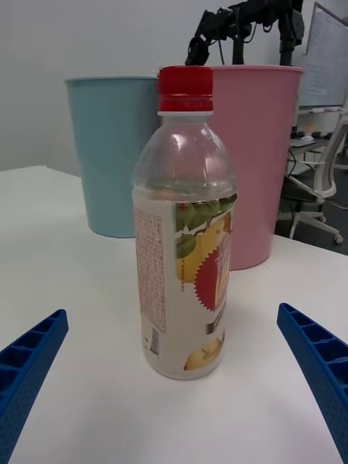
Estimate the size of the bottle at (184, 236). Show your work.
Actual span ≈ 20.4 cm
Edges: (184, 66), (184, 378)
Apparent span = 378 - 66 = 312 px
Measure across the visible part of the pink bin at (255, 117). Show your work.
Actual span ≈ 21.7 cm
Edges: (246, 267), (257, 65)
Apparent span = sqrt((257 - 246)^2 + (267 - 65)^2) = 202 px
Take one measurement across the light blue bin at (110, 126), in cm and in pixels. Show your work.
Actual span ≈ 21.4 cm
Edges: (111, 78), (124, 236)
Apparent span = sqrt((124 - 111)^2 + (236 - 78)^2) = 159 px
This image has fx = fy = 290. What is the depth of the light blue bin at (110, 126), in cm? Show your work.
Distance = focal length * actual span / apparent span = 290 * 21.4 / 159 = 39.0 cm
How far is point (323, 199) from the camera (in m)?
2.043
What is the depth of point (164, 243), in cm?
16.9
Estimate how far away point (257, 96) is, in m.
0.264
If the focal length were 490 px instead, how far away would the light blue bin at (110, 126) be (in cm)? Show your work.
Distance = focal length * actual span / apparent span = 490 * 21.4 / 159 = 65.9 cm
